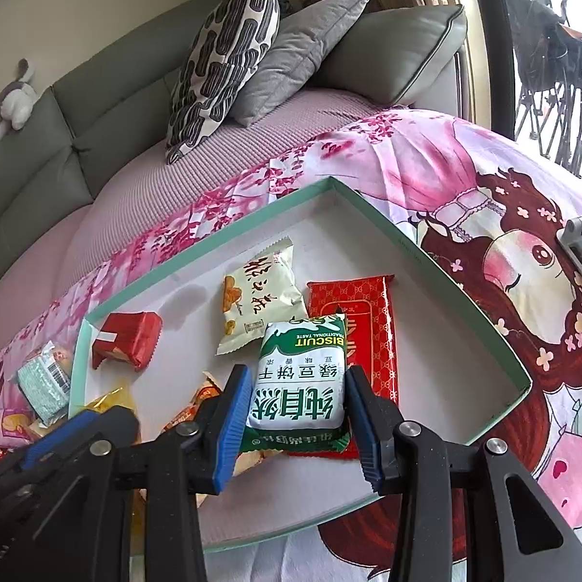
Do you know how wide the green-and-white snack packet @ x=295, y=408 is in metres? approximately 0.035 metres
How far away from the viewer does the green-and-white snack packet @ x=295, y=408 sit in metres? approximately 0.106 metres
